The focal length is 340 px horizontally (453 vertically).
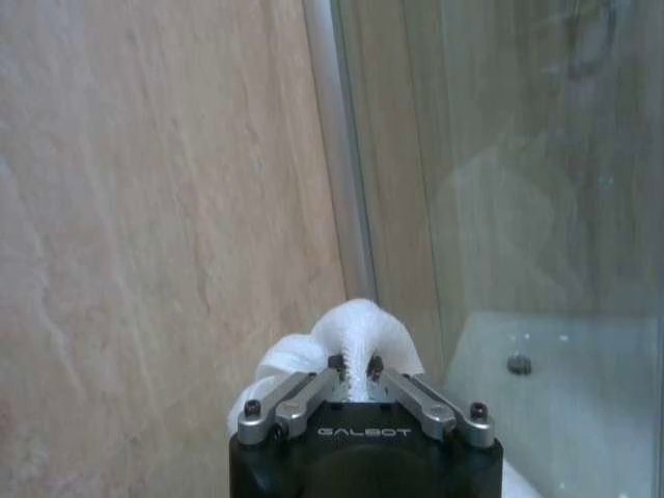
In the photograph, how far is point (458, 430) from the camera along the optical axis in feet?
0.42

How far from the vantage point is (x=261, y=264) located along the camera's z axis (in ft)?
1.26

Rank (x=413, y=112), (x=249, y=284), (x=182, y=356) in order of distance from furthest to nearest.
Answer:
1. (x=413, y=112)
2. (x=249, y=284)
3. (x=182, y=356)

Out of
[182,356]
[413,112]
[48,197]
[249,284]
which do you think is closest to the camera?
[48,197]

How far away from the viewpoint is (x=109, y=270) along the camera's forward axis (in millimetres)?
252

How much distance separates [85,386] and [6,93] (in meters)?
0.15

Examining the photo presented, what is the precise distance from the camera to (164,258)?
288 millimetres

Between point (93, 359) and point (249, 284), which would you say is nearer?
point (93, 359)

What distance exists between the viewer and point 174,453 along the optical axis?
29.3 cm

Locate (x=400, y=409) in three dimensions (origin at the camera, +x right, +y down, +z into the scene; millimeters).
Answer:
(29, 52, 151)

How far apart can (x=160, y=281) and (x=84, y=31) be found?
0.486ft

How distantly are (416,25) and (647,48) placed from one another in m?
0.24

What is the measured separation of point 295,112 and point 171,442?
1.014 ft

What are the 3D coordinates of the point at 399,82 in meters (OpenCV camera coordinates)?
(0.086, -0.175, 0.460)

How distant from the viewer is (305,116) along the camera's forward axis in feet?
1.48

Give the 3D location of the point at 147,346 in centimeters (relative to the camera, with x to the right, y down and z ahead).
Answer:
(-15.5, 5.7, 27.6)

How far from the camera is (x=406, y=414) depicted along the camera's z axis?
0.481 feet

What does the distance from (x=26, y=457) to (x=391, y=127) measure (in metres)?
0.45

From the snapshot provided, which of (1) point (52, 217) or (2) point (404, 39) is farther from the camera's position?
(2) point (404, 39)

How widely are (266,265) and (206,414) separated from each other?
0.13 m

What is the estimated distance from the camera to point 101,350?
247mm

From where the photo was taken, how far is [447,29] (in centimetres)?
42.4
